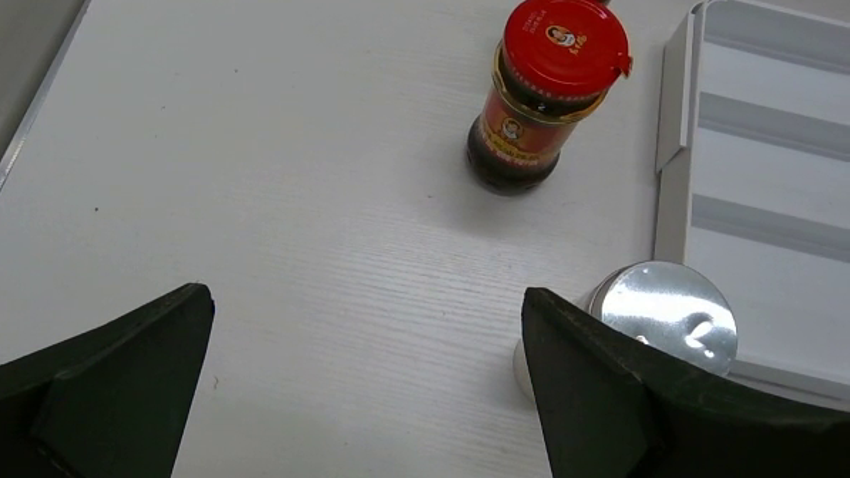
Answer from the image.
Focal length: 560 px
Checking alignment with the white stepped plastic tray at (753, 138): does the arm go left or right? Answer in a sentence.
Compared with the jaws, the white stepped plastic tray at (753, 138) is off to the right.
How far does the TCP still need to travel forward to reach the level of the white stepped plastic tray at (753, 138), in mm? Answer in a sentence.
In the pointing direction, the distance still to close between the jaws and the white stepped plastic tray at (753, 138) is 243 millimeters.
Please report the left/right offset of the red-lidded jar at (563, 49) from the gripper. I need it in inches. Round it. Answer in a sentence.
The horizontal offset in the image from the tool tip to the red-lidded jar at (563, 49) is 4 inches to the right.
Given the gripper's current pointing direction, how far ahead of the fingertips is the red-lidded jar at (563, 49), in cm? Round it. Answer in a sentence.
Along the tool axis, the red-lidded jar at (563, 49) sits beyond the tool tip by 18 centimeters.
